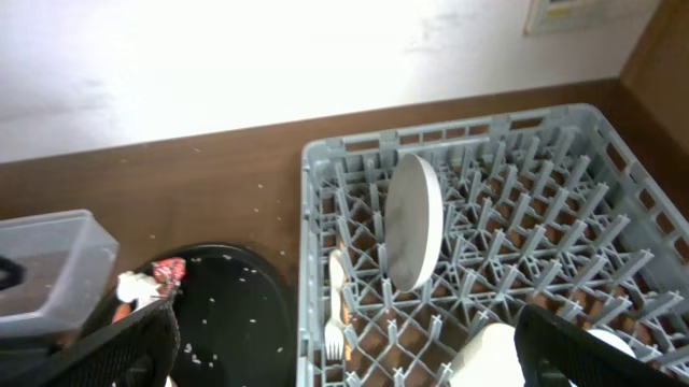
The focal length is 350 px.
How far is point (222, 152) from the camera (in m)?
0.788
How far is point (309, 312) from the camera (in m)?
0.449
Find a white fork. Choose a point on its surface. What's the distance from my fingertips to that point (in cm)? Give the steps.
Where the fingertips would meet: pixel (340, 321), depth ≈ 9.5 cm
White fork: pixel (334, 327), depth ≈ 48.7 cm
Forward = object depth − fingertip depth = 48.7 − 9.5 = 39.2 cm
Right of the fingertips ≈ -1.0 cm
Down from the fingertips ≈ 15.3 cm
Total distance = √(forward² + right² + down²) = √(39.2² + (-1.0)² + 15.3²) = 42.1 cm
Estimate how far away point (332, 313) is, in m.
0.505
